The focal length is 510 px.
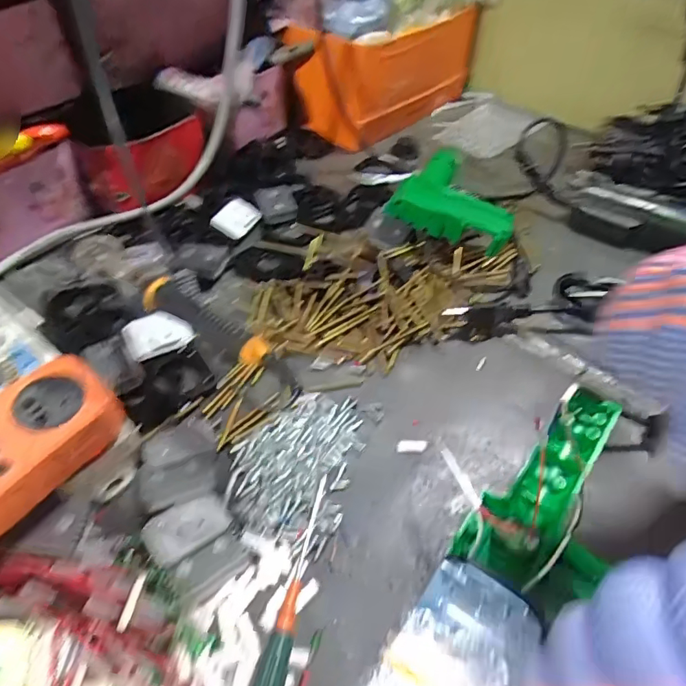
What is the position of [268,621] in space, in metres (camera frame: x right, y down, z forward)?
(-0.042, 0.156, 0.280)

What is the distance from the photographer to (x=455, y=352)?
43.1 centimetres

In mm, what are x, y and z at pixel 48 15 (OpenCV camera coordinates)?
(-282, -313, 483)

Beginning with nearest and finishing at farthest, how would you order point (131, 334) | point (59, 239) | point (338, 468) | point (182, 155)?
point (338, 468), point (131, 334), point (59, 239), point (182, 155)

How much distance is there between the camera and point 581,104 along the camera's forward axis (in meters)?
0.926

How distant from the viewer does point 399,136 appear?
0.665 metres

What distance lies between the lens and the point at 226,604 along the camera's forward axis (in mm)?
285

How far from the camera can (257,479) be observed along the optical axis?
0.338 m

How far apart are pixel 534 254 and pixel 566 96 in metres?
0.547

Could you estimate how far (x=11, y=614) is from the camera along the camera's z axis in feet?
0.903

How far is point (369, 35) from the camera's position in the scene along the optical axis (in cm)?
66.4

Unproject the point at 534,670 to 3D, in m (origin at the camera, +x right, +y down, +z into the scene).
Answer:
(0.063, 0.109, 0.170)

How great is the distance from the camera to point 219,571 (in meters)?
0.288

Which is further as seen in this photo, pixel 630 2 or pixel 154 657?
pixel 630 2

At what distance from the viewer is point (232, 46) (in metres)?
0.510

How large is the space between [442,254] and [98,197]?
34.7 cm

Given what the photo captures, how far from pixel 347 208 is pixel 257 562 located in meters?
0.386

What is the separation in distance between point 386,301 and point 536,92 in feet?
2.141

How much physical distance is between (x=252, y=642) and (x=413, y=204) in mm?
385

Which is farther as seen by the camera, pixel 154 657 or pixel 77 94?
pixel 77 94

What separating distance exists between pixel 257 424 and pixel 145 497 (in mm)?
91

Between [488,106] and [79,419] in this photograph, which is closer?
[79,419]

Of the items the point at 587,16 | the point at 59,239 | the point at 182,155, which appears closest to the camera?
the point at 59,239
